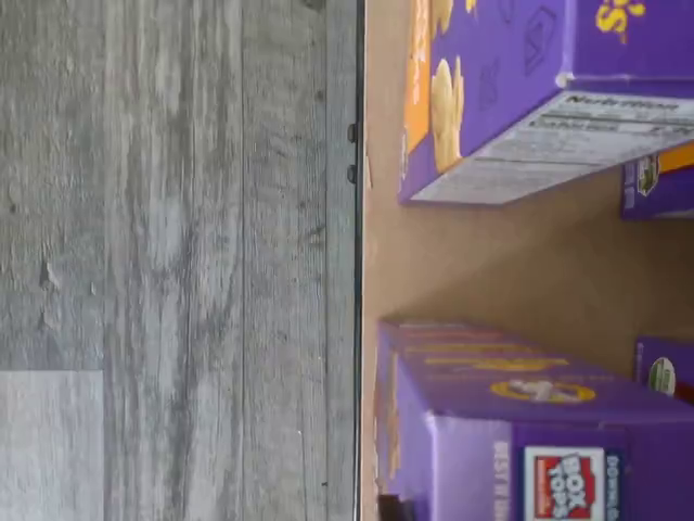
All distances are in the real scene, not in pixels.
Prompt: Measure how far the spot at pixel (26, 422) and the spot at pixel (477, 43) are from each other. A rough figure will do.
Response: 32 centimeters

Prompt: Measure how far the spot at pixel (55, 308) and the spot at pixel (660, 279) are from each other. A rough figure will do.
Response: 31 centimeters

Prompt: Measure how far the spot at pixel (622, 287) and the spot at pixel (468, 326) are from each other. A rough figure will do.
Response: 8 centimeters

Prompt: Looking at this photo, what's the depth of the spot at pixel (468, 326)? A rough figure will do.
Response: 29 centimeters

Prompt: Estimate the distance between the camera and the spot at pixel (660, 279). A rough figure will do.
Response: 31 centimeters

